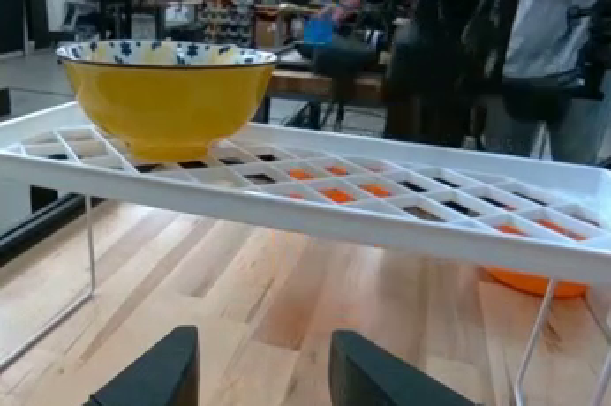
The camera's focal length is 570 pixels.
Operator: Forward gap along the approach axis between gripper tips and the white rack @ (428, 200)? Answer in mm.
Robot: 162
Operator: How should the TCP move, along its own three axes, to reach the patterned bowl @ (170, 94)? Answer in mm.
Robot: 37 left, 36 up, 192 forward
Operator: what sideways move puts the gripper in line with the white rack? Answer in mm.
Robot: 84 right
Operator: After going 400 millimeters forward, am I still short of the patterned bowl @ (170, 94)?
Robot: nope
